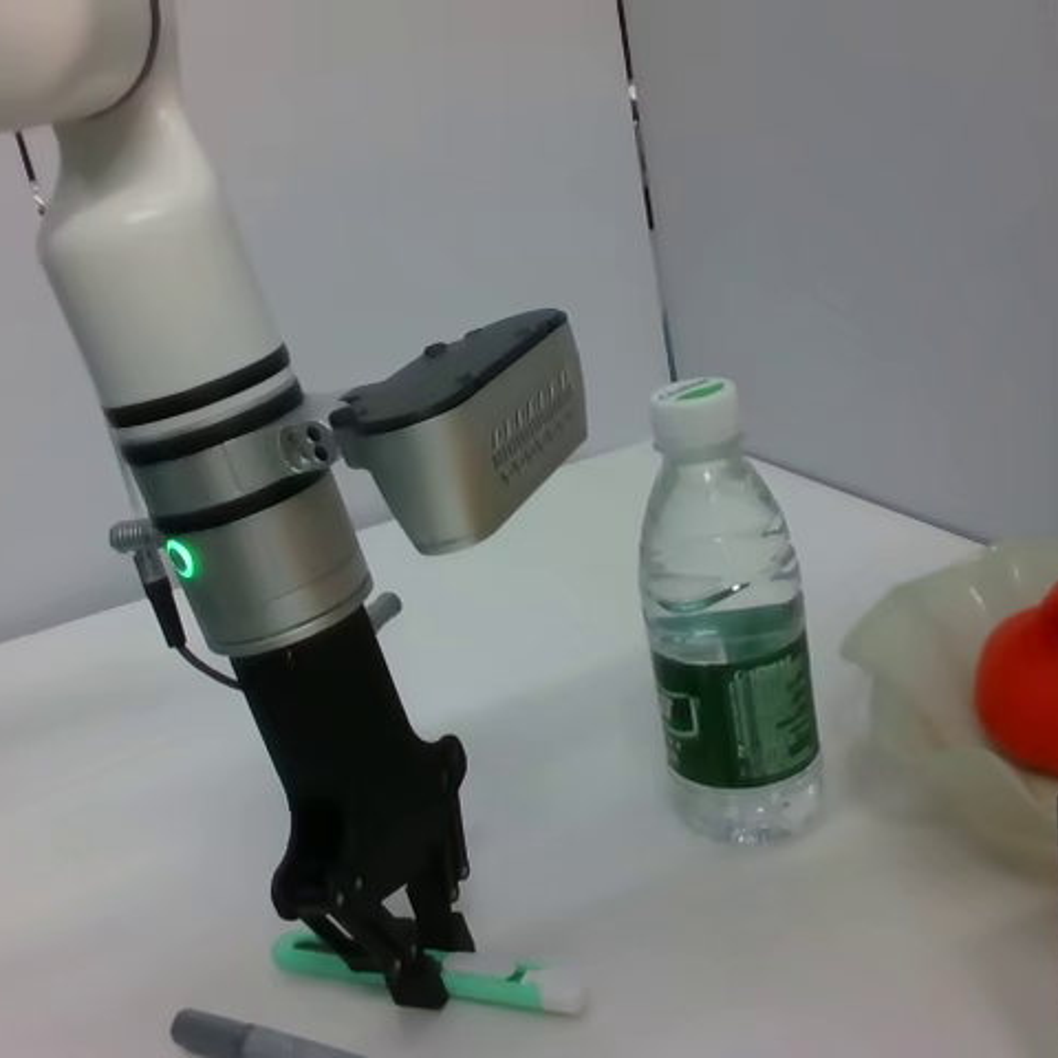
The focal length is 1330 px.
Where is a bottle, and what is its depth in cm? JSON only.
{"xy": [730, 660], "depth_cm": 48.2}
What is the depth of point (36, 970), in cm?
52.7
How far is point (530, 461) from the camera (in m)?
0.41
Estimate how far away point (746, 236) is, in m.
0.85
